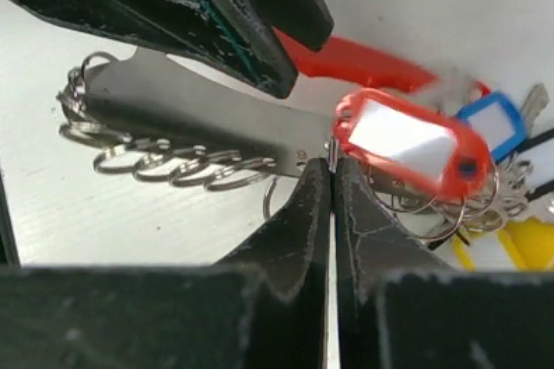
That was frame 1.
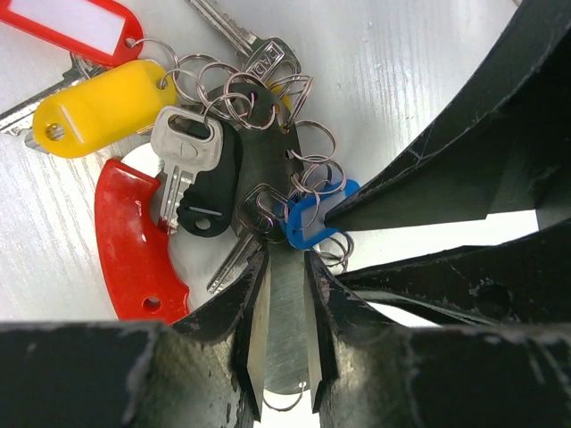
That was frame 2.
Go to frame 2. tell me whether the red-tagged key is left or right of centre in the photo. left
